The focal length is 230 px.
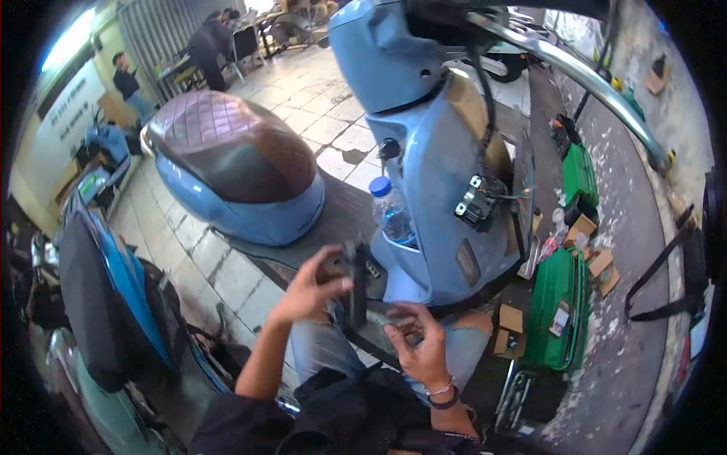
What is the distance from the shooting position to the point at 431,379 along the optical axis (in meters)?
0.292

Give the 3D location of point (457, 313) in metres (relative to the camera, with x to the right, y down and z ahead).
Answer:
(0.254, 0.242, 0.572)

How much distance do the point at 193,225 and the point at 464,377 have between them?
5.918ft

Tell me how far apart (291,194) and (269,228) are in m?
0.146

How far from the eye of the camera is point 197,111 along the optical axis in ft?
1.855

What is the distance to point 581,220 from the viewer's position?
0.983 metres

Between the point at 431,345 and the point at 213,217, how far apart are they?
2.407ft

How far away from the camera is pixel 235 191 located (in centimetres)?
58.5

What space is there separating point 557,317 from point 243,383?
112.0 centimetres

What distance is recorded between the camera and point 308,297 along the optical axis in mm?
333

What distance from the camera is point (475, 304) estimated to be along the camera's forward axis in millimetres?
937

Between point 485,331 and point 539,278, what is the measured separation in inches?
28.89

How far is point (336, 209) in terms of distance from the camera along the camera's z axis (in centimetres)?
89.2

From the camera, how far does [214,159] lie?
1.735ft

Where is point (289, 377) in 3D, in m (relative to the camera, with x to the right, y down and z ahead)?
(-0.340, 0.681, 0.843)

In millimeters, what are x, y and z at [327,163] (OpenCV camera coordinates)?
(-253, -416, 1521)

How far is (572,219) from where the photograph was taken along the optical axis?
1.029 m
